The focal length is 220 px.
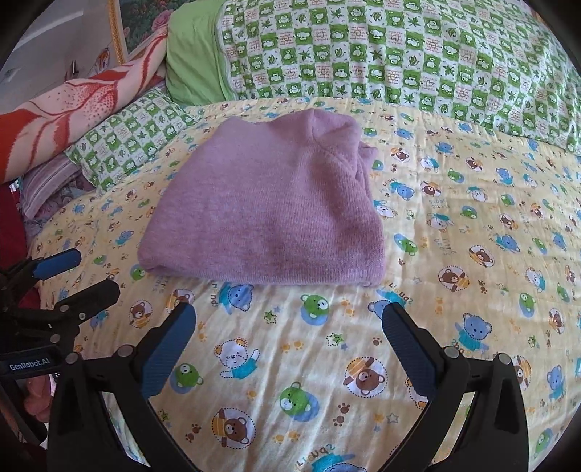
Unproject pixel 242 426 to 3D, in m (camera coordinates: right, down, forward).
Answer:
(-0.031, 0.126, 0.108)

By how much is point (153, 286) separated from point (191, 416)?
0.462ft

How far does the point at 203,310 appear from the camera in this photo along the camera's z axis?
0.178m

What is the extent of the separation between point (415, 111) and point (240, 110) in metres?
0.419

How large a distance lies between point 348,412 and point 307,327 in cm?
7.3

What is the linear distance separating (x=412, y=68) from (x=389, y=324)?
49.9 centimetres

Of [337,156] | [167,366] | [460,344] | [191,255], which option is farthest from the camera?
[337,156]

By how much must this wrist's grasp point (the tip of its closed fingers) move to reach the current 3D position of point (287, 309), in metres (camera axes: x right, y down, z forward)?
(-0.001, 0.020, 0.045)

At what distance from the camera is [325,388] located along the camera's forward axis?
0.416 feet

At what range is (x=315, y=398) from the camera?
0.400ft

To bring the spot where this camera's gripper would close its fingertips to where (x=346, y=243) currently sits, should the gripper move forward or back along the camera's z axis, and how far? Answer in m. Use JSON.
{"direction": "forward", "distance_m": 0.021}

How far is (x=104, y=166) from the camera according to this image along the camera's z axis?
1.312ft

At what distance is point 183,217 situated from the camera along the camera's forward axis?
0.186 m

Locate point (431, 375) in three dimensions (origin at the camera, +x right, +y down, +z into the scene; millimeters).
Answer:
(51, 48, 56)

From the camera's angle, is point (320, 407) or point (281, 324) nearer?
point (320, 407)

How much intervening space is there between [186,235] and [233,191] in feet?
0.186

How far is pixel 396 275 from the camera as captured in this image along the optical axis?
186mm

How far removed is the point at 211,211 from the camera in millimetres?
183

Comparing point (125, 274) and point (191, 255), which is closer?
point (191, 255)

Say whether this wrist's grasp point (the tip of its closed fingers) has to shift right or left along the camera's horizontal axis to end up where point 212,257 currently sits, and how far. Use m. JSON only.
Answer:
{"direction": "left", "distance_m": 0.062}

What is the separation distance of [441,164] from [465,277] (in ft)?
0.680

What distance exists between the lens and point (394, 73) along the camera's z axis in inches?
13.20

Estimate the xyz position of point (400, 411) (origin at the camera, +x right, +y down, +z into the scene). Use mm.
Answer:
(76, 116, 102)

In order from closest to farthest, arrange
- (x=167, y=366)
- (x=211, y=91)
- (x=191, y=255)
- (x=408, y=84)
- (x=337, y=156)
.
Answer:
(x=167, y=366), (x=191, y=255), (x=337, y=156), (x=408, y=84), (x=211, y=91)

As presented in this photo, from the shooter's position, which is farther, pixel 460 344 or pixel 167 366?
pixel 460 344

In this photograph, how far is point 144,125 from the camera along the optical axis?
45.2 centimetres

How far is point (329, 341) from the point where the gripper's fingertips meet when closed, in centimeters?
5.4
